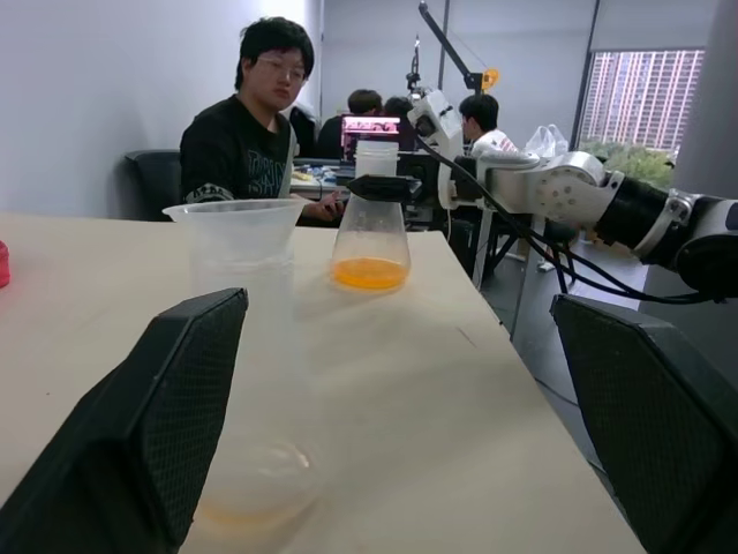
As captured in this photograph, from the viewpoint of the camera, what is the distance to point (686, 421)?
6.1 centimetres

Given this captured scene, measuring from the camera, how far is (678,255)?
36.9 centimetres

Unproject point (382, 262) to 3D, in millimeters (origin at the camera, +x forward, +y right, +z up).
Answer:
(469, 14, 17)

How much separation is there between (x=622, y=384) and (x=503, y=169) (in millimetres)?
387

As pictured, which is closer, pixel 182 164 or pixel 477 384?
pixel 477 384

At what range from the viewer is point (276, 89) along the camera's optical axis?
3.257 feet

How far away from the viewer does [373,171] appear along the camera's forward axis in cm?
42.8

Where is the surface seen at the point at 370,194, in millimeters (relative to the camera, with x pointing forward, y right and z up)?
(427, 2, 80)

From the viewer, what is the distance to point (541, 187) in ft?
1.338

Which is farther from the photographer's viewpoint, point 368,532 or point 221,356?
point 368,532

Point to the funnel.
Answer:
(234,216)

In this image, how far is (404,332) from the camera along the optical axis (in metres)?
0.438

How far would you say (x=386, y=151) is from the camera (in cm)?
41.8

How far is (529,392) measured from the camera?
34.9cm

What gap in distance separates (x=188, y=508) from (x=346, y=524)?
175 millimetres

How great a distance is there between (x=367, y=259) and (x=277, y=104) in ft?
2.246

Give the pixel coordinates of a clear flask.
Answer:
(371,237)

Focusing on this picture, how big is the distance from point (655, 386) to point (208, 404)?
7.1cm

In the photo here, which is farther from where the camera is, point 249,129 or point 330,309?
point 249,129
